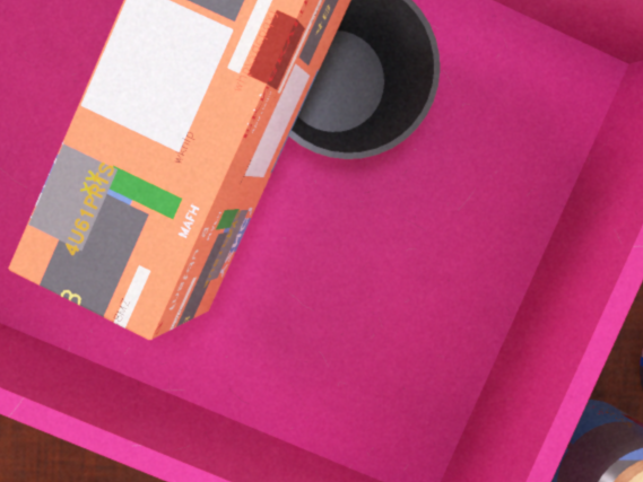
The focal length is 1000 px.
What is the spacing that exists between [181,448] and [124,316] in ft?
0.34

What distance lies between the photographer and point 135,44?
0.39 m

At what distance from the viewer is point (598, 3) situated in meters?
0.49

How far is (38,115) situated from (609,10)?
30.7 centimetres

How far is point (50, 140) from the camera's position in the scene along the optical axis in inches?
21.76

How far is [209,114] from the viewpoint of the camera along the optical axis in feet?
1.27

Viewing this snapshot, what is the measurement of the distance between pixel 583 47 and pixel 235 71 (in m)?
0.27

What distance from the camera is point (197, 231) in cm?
39.1

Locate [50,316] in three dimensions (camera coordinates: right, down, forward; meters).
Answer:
(-0.152, 0.042, 0.559)

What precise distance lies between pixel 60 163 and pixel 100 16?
0.593ft

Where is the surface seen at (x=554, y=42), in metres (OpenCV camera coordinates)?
(0.133, -0.113, 0.573)

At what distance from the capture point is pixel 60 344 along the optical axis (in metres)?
0.56

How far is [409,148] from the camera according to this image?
57.0 cm

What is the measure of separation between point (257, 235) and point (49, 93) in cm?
13.9

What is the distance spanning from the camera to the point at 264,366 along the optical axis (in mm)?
571

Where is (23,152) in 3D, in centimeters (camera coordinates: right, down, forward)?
(-16.5, -4.9, 55.2)

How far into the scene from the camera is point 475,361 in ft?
1.91
